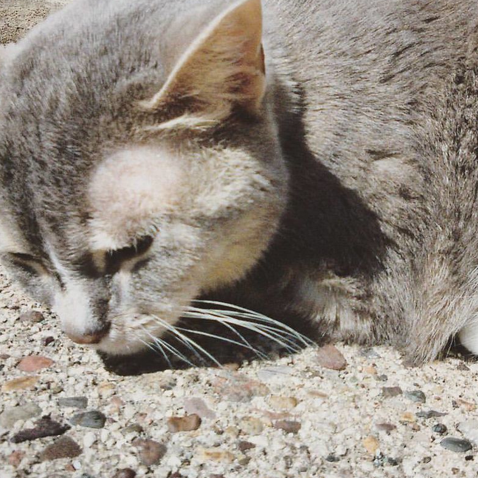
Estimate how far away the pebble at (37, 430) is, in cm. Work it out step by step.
Edges: (11, 438), (69, 427)
Actual size ≈ 2.0 cm
Apparent size = sqrt((69 - 11)^2 + (438 - 427)^2) = 59 px
Focal length ≈ 720 px
Distance from the camera = focal length * actual size / apparent size = 720 * 2.0 / 59 = 24.4 cm
